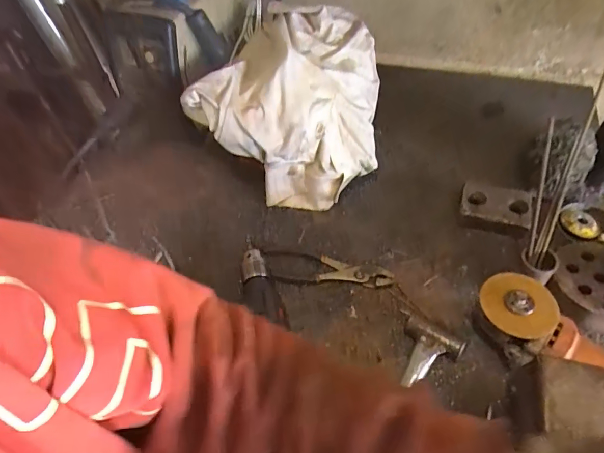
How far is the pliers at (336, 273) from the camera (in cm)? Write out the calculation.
Edge pixels: (263, 256), (387, 269)
True span parallel to the image plane ≈ 18.6 cm
Span in the image = √((387 - 263)² + (269 - 256)²) = 125 px
Focal length ≈ 390 px
Distance from the camera = focal length × true span / span in the image = 390 × 18.6 / 125 = 58.0 cm
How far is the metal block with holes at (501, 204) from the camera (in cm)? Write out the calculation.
Edge pixels: (461, 197), (532, 210)
True span parallel to the image plane ≈ 11.2 cm
Span in the image = √((532 - 461)² + (210 - 197)²) = 72 px
Distance from the camera = focal length × true span / span in the image = 390 × 11.2 / 72 = 60.7 cm
